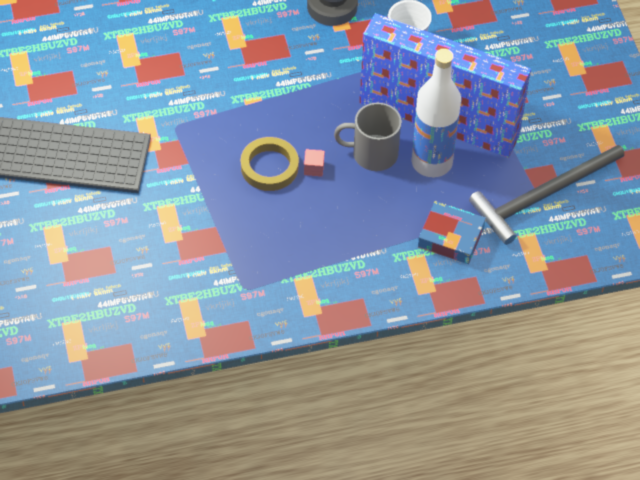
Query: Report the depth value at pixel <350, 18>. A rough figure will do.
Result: Close to 12 feet.
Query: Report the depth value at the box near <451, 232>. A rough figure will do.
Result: Close to 11 feet.
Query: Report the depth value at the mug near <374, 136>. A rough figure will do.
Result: Close to 12 feet.
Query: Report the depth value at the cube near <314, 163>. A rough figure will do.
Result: Close to 11 feet.
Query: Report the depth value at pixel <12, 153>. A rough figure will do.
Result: Close to 11 feet.
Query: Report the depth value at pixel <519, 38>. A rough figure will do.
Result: Close to 12 feet.
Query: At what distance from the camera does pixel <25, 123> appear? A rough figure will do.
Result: 12 feet from the camera.
